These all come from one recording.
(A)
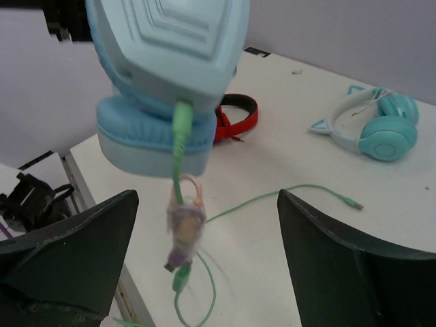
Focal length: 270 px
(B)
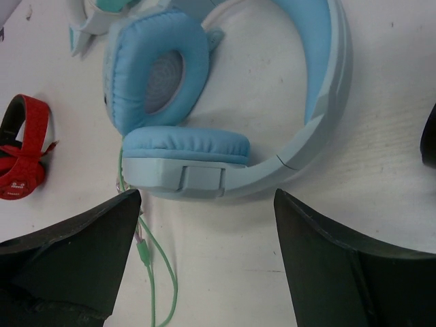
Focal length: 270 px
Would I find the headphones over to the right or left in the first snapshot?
Right.
